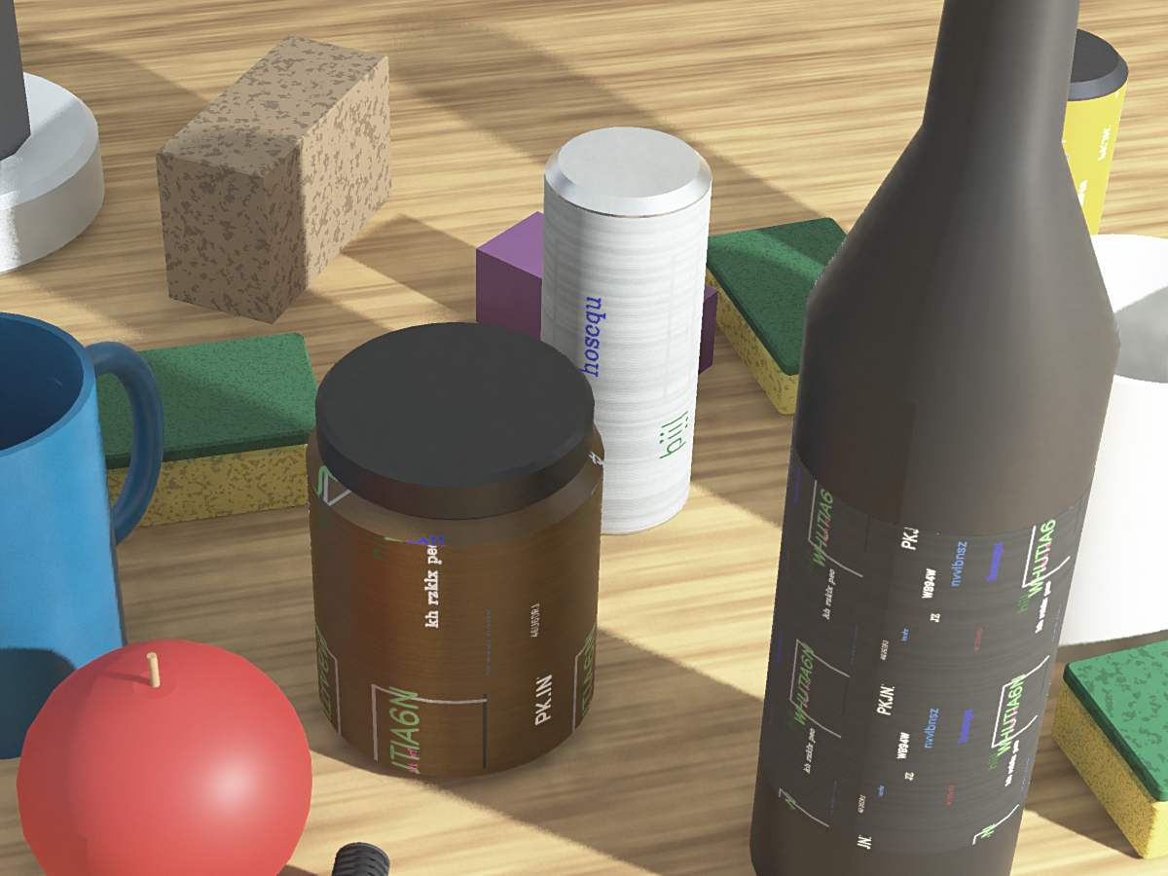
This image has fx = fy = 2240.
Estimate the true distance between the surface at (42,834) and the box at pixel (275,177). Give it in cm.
31.9 cm
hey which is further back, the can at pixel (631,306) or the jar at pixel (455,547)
The can
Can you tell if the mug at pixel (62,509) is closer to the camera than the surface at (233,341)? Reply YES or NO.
YES
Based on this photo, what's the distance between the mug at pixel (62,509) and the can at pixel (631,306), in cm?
18.8 cm
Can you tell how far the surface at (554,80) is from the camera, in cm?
103.5 cm
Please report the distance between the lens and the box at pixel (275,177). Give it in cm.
83.6 cm
